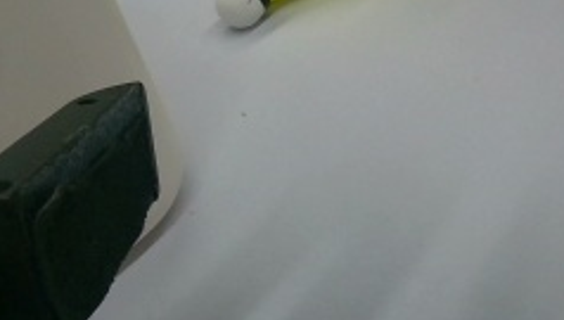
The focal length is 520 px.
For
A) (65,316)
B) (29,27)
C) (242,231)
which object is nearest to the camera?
(65,316)

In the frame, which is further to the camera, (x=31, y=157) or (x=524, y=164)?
(x=524, y=164)

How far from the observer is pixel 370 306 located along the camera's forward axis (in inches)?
6.10

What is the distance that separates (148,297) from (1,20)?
9.5 cm

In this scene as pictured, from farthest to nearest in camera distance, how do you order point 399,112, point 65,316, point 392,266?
1. point 399,112
2. point 392,266
3. point 65,316

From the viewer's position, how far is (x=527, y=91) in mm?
201

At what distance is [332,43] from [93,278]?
0.199 m

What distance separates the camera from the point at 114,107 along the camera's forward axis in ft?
0.298

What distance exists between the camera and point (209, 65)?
10.57 inches

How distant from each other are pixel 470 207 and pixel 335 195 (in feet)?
0.158

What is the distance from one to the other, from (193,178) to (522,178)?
0.126 meters

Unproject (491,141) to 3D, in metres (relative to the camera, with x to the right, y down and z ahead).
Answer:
(0.080, -0.007, 0.188)

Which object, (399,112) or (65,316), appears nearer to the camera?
(65,316)

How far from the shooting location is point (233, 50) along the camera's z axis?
10.76 inches

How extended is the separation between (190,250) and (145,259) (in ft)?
0.053

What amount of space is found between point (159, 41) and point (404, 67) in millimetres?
143

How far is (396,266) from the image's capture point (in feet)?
0.530

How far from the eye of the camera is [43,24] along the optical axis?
0.466 feet

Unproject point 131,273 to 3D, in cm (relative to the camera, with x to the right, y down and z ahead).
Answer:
(-5.1, 3.9, 18.6)

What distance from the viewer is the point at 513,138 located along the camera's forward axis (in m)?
0.186

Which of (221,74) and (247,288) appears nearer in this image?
(247,288)

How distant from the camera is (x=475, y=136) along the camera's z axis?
192 millimetres

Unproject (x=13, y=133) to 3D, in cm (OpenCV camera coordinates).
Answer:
(-6.8, -0.7, 13.9)
